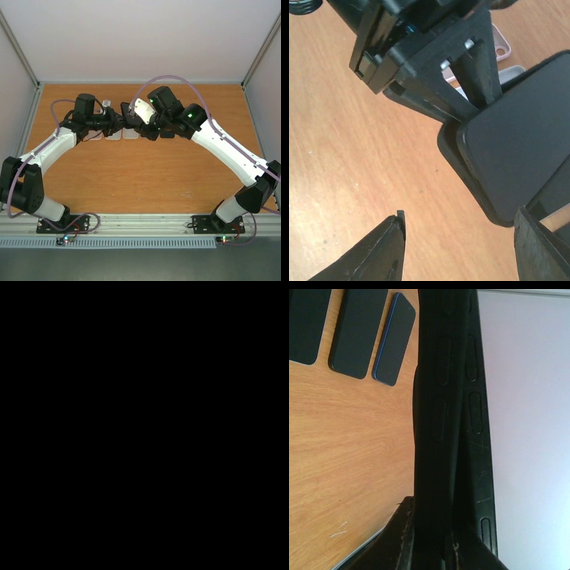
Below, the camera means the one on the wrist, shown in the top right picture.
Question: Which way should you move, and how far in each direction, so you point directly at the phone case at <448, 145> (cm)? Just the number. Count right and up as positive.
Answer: [-0.7, 0.2]

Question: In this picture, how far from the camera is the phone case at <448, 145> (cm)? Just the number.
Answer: 15.3

